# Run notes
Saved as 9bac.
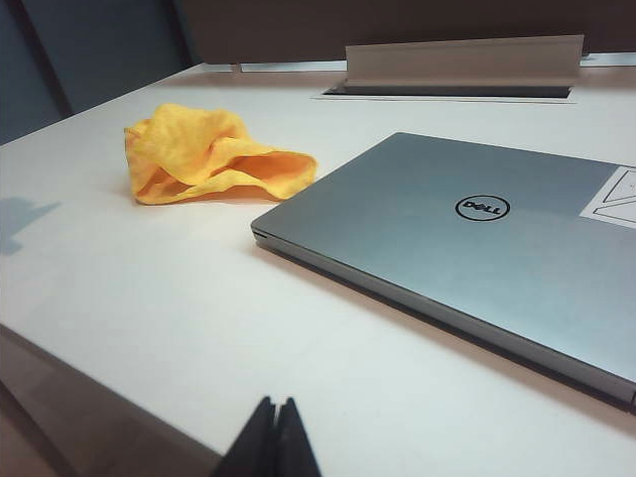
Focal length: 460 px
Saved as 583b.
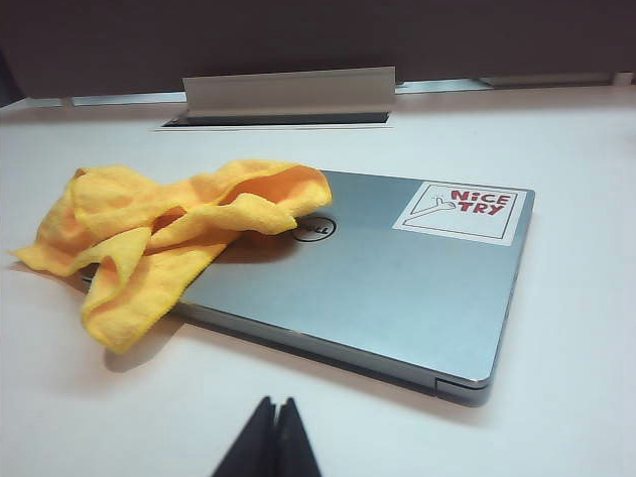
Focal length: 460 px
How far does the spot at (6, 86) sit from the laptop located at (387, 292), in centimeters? Around 201.3 centimeters
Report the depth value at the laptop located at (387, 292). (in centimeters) Around 31.0 centimeters
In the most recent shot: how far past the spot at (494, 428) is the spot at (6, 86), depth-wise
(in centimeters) Around 153.0 centimeters
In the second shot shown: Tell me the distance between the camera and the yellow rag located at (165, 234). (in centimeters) Around 36.7 centimeters
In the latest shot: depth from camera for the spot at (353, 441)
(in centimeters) Around 24.1 centimeters
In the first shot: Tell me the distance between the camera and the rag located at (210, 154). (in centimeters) Around 52.7 centimeters
